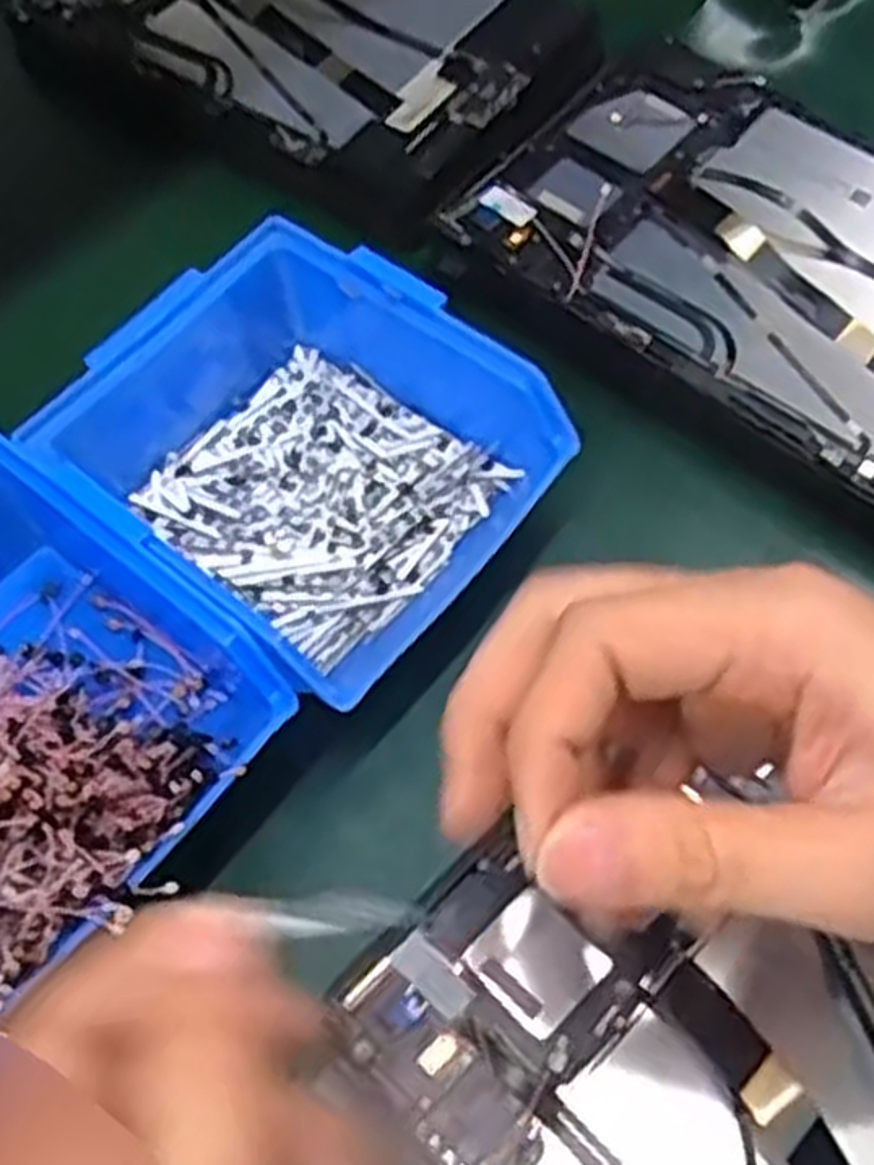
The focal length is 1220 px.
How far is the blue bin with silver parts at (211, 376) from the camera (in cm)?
41.8
